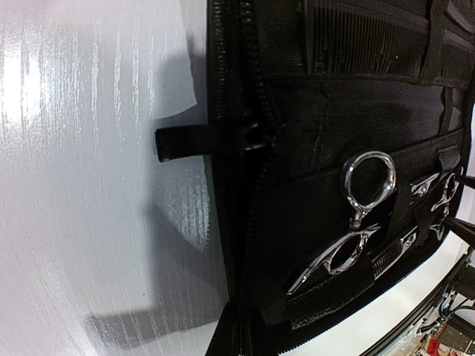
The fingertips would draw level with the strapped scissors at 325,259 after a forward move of 0.9 cm.
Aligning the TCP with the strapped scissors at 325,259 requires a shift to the right.
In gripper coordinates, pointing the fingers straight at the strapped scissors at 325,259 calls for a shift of 3.4 cm right and 2.1 cm up.
